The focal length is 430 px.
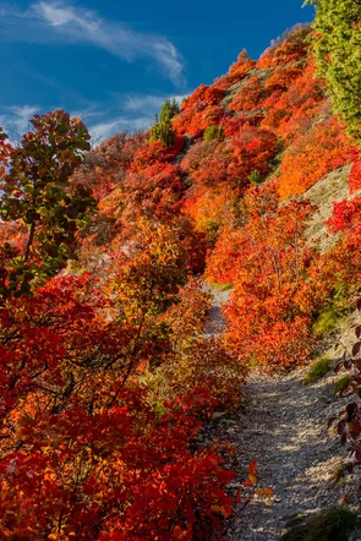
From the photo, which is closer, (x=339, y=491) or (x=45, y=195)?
(x=45, y=195)

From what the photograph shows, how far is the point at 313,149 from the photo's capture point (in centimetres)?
2767

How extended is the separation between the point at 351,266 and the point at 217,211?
1604 centimetres

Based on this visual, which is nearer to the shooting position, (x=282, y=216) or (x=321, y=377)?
(x=321, y=377)

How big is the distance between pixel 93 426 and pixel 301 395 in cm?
770

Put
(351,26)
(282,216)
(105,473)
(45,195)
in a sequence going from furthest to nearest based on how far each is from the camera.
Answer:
(282,216) → (351,26) → (105,473) → (45,195)

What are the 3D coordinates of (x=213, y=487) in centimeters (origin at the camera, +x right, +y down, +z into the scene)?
(46, 297, 583)

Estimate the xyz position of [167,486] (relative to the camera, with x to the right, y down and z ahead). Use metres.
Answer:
(-0.16, 2.56, 5.09)

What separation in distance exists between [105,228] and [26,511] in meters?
30.7

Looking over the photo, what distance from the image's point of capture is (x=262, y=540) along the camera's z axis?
629cm

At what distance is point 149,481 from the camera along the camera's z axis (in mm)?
5338

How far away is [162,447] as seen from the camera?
629 centimetres

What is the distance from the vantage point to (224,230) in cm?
2692

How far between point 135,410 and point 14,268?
13.5 feet

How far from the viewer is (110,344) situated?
646 cm

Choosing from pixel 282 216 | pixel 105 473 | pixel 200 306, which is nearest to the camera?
pixel 105 473

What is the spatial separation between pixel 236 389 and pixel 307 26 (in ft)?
177

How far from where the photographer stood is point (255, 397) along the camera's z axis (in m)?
11.9

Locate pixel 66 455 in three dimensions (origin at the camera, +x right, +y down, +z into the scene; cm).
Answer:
(-140, 229, 534)

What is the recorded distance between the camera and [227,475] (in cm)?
476

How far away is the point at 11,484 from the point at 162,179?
3613 centimetres

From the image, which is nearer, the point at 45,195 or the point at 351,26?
the point at 45,195

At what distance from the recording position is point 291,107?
38536mm
